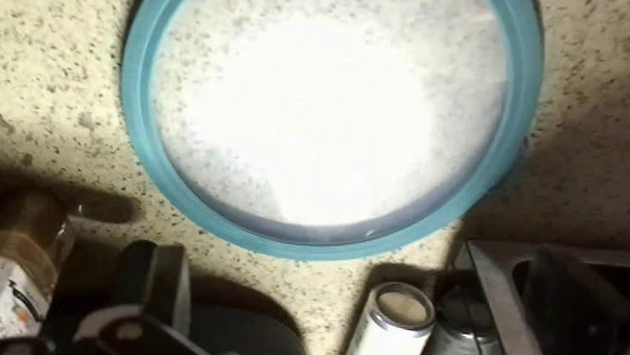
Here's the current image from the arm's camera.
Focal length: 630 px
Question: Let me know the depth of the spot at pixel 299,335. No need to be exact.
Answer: 0.54 meters

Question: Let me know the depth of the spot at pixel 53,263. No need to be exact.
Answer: 0.41 meters

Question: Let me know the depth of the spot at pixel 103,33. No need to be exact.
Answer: 0.38 meters

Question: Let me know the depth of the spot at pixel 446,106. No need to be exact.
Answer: 0.42 meters

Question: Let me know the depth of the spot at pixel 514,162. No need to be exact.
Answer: 0.44 meters

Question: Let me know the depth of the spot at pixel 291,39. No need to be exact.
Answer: 0.39 meters

